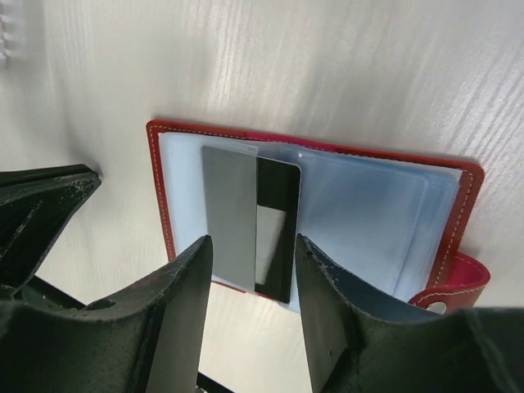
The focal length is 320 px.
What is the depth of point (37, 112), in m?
0.210
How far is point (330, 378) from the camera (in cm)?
7.9
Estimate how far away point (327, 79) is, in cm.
13.0
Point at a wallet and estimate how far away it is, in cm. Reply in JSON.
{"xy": [388, 213], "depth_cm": 14.3}
